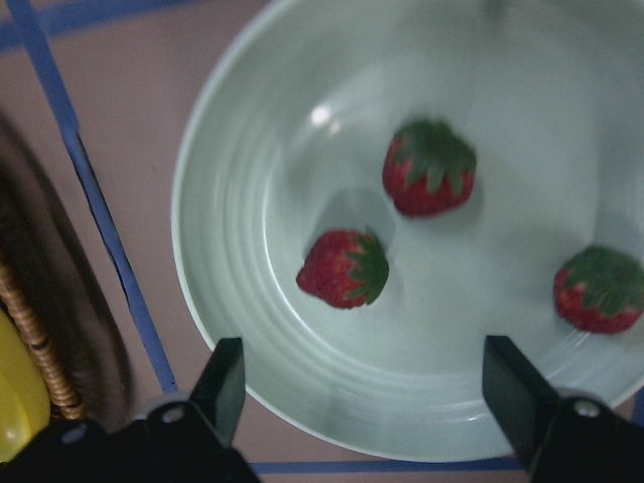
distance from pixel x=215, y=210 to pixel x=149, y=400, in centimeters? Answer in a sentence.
From pixel x=215, y=210 to pixel x=149, y=400 it is 13.6 centimeters.
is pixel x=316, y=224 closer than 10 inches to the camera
Yes
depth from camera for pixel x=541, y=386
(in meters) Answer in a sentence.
The z-distance from the camera to pixel x=541, y=386 is 0.115 meters.
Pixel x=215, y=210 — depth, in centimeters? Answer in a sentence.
The camera sees pixel x=215, y=210 at a depth of 18.5 centimeters.
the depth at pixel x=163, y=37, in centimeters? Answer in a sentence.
The z-distance from the camera to pixel x=163, y=37 is 17.2 centimeters.
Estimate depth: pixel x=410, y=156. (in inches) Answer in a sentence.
Pixel x=410, y=156 has a depth from the camera of 6.1 inches.
